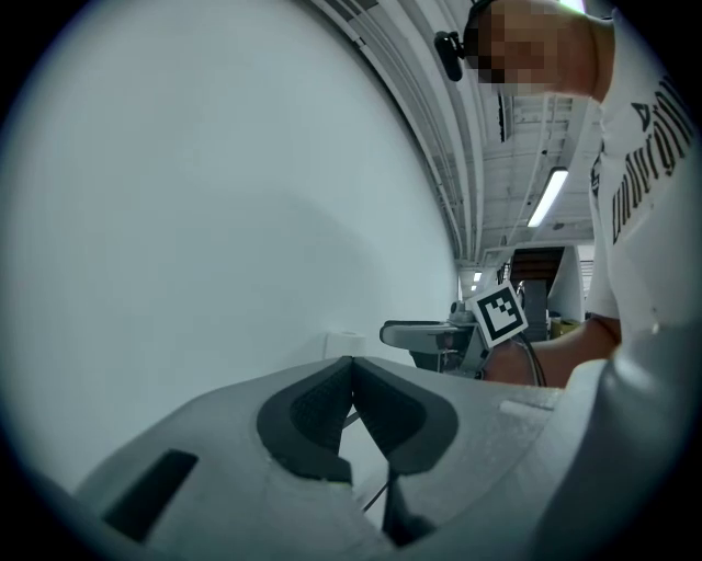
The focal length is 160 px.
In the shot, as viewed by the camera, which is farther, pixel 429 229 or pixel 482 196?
pixel 482 196

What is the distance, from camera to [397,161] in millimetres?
742

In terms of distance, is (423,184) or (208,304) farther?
(423,184)

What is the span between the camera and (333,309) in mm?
358

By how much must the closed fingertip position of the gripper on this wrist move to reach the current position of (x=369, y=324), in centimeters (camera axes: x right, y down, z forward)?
(4.4, 8.4, 35.9)

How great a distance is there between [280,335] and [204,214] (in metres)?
0.215

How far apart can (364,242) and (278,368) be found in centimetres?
37.2

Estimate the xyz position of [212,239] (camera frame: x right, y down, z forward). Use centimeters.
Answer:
(-18.5, -5.1, 18.0)

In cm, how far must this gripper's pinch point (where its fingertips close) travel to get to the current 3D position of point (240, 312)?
19.3

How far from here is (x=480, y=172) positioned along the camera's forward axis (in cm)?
109.5

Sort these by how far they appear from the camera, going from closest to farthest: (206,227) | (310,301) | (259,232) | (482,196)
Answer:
(206,227) → (259,232) → (310,301) → (482,196)

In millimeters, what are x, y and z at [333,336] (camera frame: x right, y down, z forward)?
(-32, 111, 298)

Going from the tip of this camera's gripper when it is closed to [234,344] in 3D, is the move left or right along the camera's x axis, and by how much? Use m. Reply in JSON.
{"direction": "left", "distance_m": 0.174}

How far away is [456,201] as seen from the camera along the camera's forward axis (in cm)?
163.4

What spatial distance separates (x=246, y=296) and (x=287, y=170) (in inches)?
9.43

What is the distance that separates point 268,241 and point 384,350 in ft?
1.625

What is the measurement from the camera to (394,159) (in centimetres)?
70.9

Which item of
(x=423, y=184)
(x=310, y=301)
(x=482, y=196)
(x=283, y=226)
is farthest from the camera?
(x=482, y=196)

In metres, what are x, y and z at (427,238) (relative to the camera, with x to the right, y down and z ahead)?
(0.548, -0.286, 1.118)

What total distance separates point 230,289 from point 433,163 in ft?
5.123

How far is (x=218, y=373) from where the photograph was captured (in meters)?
0.174

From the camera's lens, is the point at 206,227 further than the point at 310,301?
No

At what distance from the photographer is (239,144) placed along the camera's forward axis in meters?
0.194

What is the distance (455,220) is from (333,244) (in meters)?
2.325

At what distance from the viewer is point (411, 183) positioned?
90.2cm

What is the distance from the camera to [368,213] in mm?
485

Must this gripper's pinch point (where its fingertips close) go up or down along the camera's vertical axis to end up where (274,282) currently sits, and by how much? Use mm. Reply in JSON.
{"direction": "up", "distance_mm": 46}
